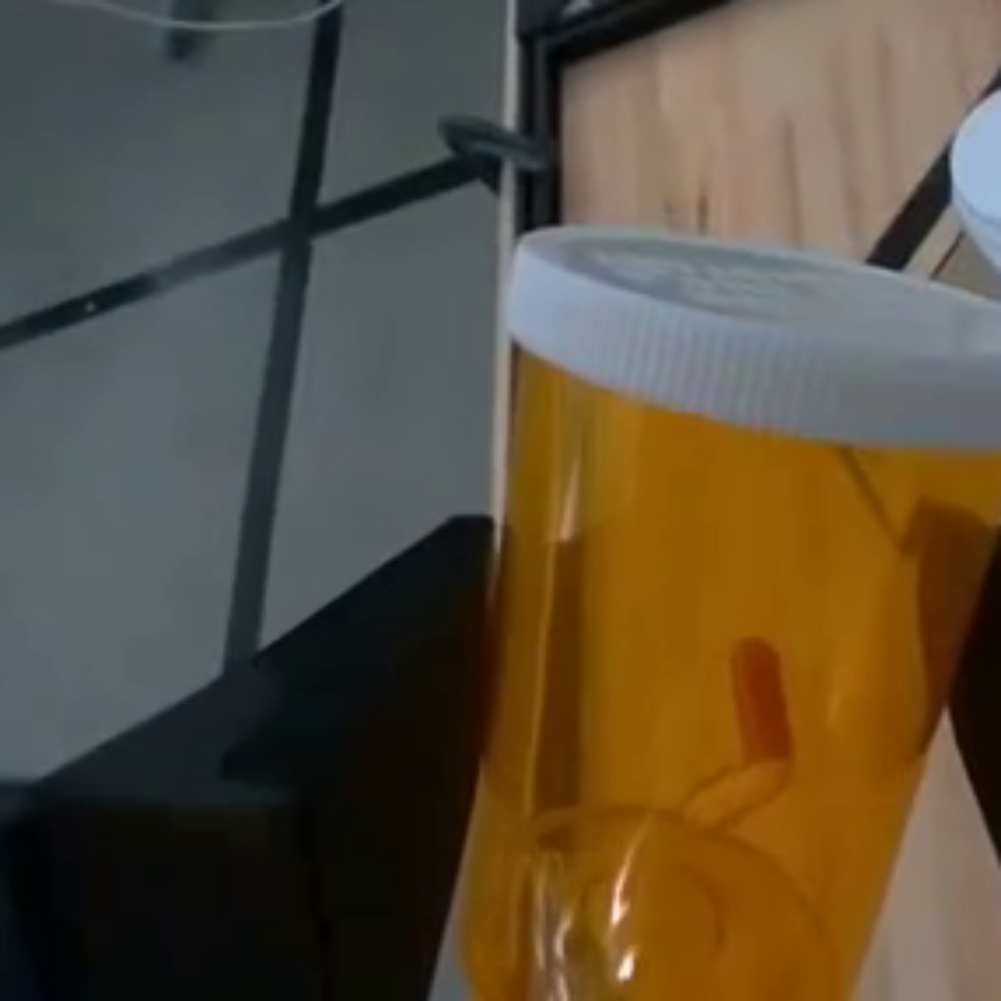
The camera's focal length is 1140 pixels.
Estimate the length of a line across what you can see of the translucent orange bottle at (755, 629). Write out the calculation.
Physical size ~ 3.7 cm
Opposite edges: (496, 610), (960, 645)
Apparent size = sqrt((960 - 496)**2 + (645 - 610)**2) = 465 px
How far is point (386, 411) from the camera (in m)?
1.85
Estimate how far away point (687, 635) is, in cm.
8.2
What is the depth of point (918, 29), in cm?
56.8
